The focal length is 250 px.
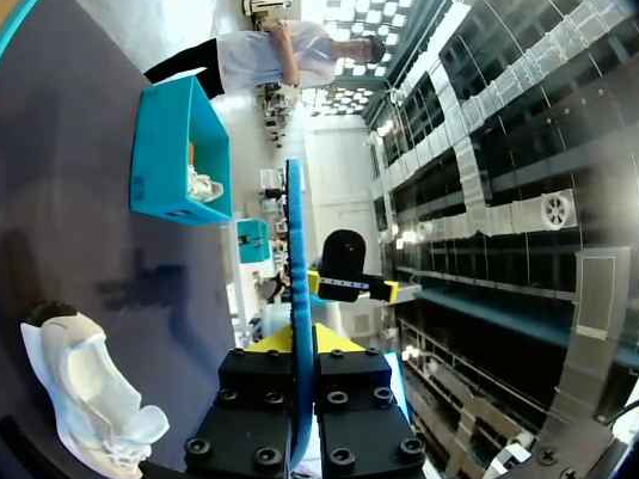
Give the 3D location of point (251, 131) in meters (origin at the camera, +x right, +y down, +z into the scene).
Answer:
(-1.627, -2.579, 5.536)

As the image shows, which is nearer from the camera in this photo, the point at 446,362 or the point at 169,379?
the point at 169,379

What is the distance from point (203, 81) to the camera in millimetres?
1152

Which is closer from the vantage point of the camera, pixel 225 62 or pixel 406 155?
pixel 225 62

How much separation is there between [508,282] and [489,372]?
173.7cm

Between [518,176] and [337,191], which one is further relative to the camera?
[337,191]

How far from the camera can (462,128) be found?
3.57 m

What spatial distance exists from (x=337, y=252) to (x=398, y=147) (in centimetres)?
693.7

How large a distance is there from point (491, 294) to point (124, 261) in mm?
5204

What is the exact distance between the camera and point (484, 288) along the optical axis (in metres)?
4.13

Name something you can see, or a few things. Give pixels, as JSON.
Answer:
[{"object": "insole", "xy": [298, 246]}, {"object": "shoe", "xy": [90, 395]}]

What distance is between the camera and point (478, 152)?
3504 millimetres

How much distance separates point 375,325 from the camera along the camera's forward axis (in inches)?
282.16

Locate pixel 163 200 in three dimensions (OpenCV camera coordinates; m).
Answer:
(-0.296, -0.072, 0.410)

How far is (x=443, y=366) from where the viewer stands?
483.5cm

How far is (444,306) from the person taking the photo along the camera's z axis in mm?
4847

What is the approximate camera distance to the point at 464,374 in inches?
165.15

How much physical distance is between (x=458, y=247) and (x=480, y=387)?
304.5cm
